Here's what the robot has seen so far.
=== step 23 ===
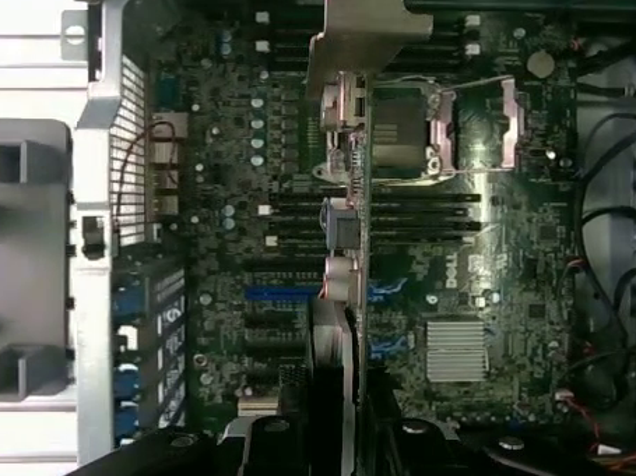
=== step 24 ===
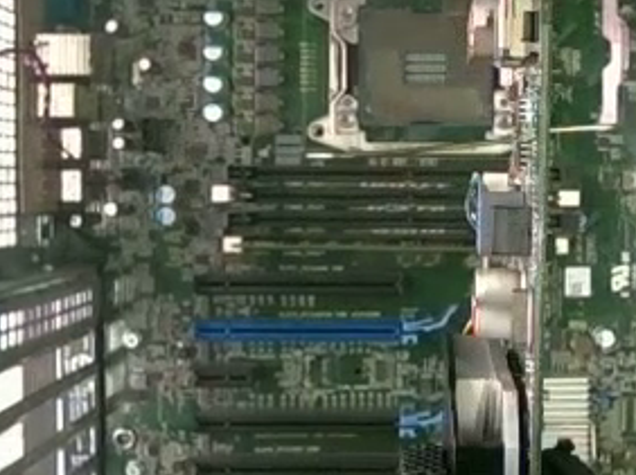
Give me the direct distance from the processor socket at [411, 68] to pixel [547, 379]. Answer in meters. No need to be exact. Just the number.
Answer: 0.15
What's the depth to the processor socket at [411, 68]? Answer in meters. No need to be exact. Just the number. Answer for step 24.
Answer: 0.39
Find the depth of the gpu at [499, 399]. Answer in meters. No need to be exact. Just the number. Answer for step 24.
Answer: 0.14
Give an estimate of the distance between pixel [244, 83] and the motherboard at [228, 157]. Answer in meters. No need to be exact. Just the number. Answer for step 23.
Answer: 0.05
